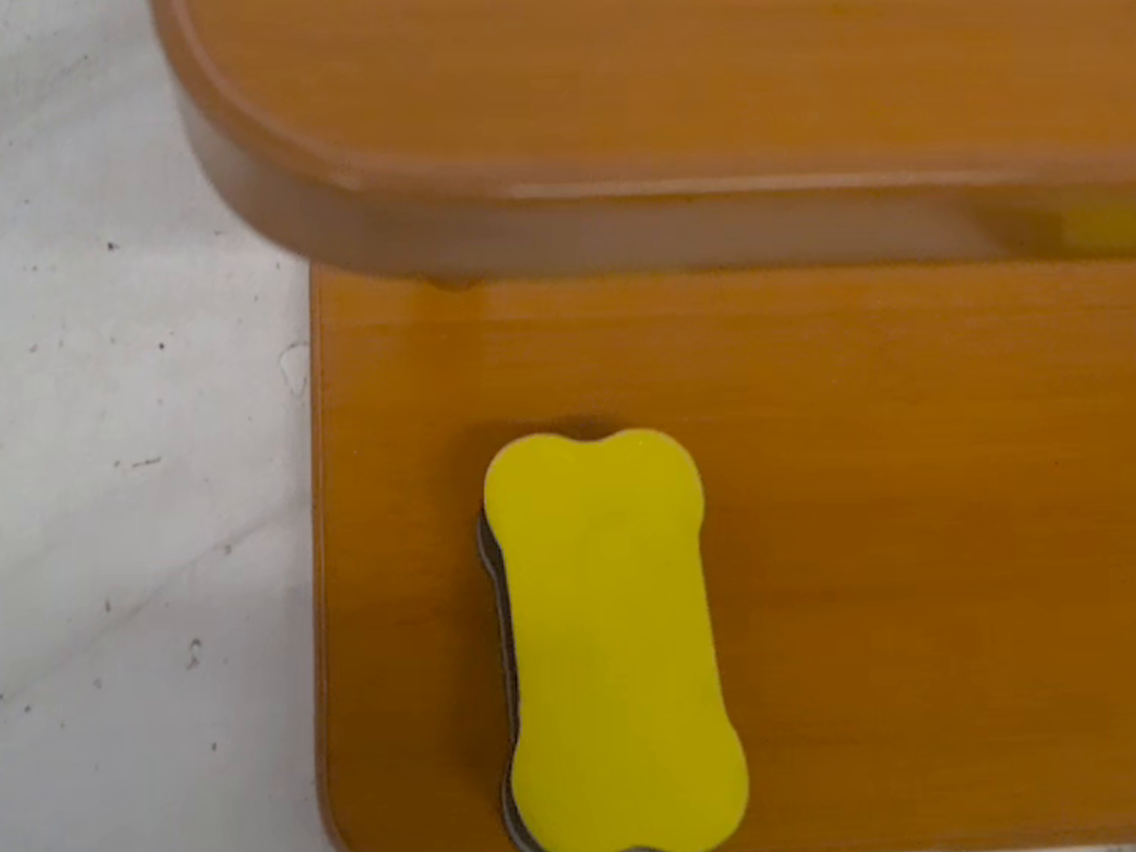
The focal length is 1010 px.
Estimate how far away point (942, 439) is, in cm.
21.3
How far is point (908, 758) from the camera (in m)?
0.19
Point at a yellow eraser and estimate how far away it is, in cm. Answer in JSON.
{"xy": [628, 756], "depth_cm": 17.0}
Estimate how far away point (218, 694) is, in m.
0.20
